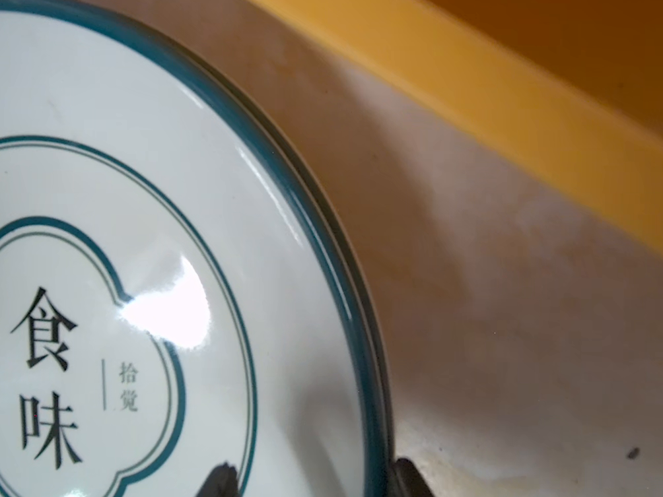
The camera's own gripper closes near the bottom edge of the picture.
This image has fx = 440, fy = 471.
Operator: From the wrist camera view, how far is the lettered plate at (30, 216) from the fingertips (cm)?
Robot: It measures 9.8 centimeters.
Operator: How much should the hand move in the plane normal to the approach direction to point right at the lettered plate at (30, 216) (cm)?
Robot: Shift 7.6 centimeters left and 3.6 centimeters up.
